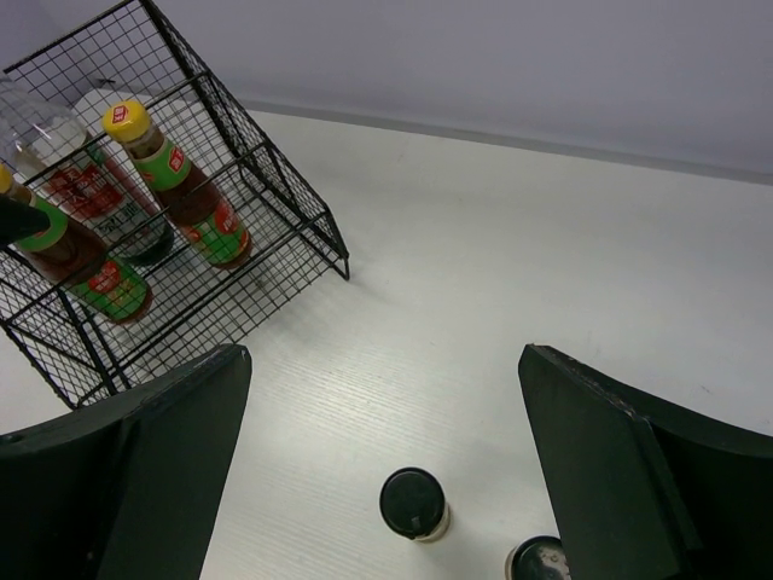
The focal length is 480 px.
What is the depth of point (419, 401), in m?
0.43
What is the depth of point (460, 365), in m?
0.44
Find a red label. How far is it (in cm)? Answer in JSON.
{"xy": [105, 280], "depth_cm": 41.0}
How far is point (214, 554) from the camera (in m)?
0.39
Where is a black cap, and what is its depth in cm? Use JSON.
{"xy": [412, 502], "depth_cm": 29.1}
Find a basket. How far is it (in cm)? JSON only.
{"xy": [127, 53], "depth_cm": 72.5}
